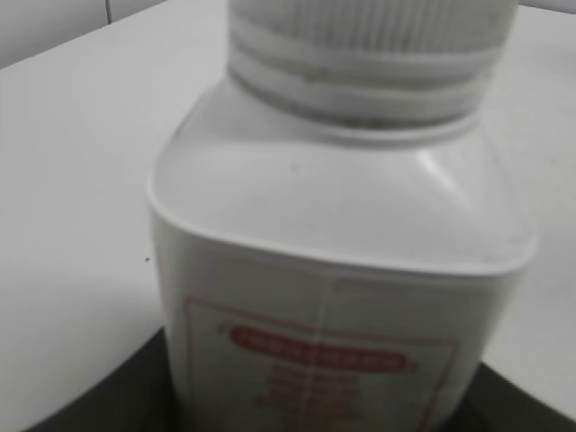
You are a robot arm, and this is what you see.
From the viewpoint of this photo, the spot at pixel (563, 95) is 0.362 metres away.
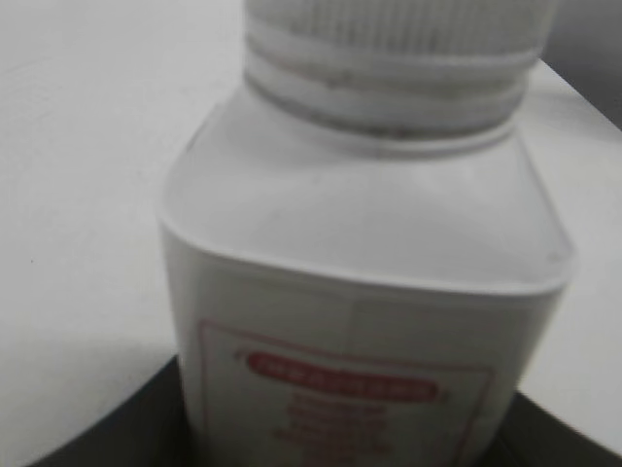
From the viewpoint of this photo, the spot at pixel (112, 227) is 0.183 metres away.
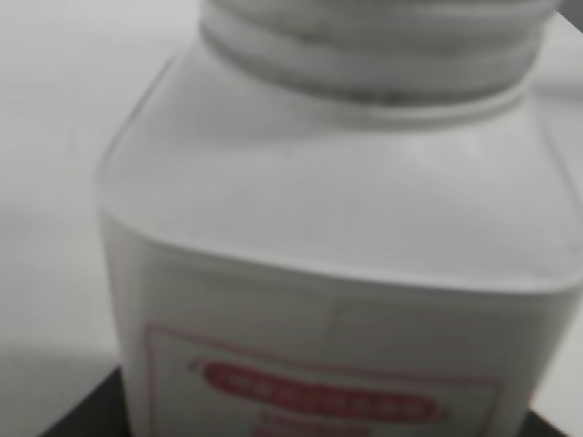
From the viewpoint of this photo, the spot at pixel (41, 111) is 0.231 metres away.
